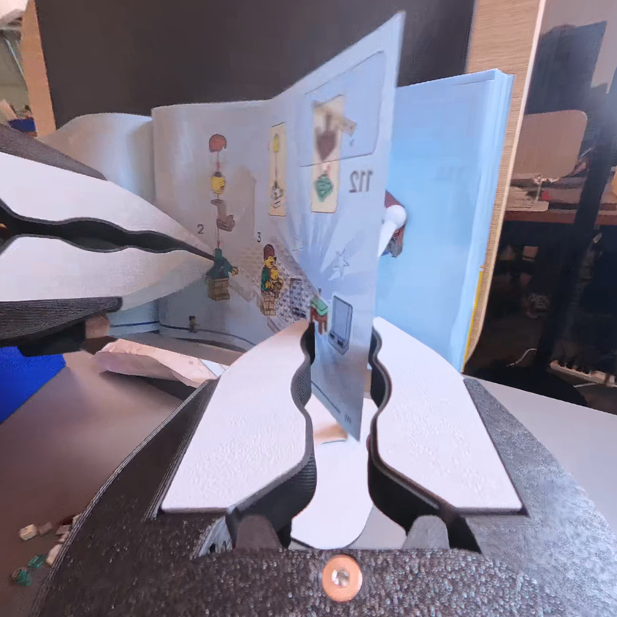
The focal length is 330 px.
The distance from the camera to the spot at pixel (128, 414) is 42 centimetres.
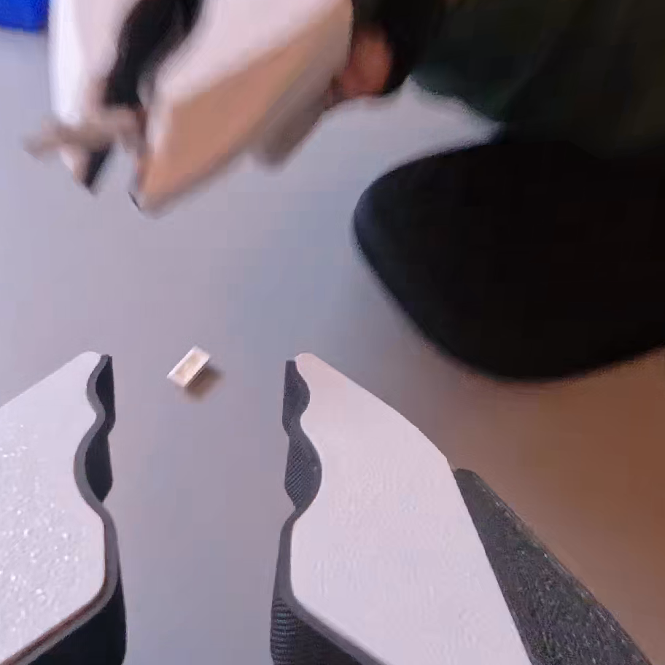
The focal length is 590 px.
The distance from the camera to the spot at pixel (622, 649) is 7 centimetres.
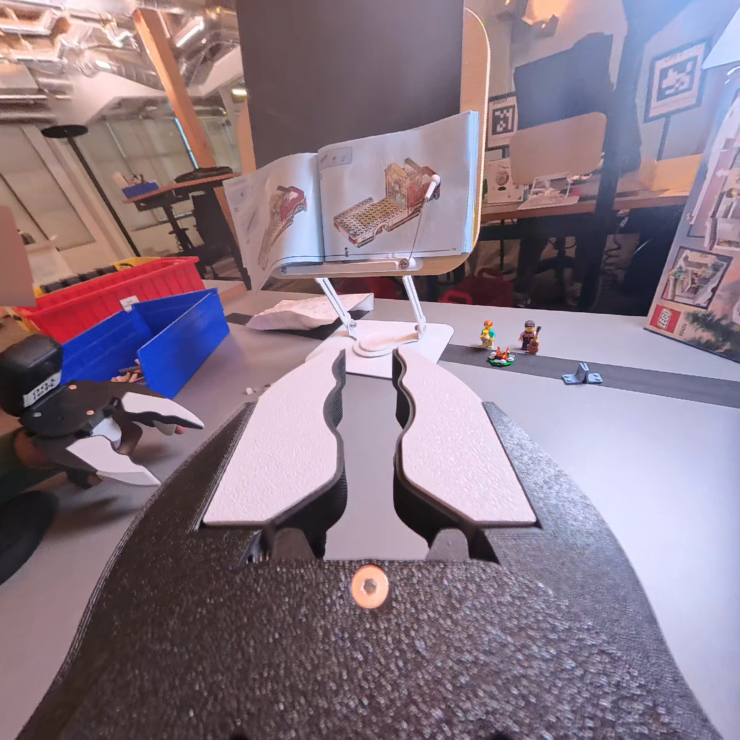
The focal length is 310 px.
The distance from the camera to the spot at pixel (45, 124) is 491 centimetres.
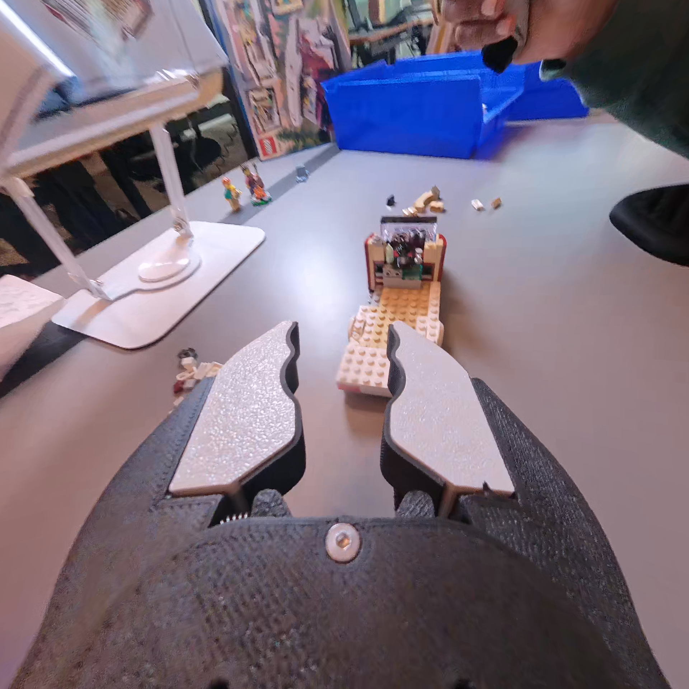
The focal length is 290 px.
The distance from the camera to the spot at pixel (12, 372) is 28 centimetres.
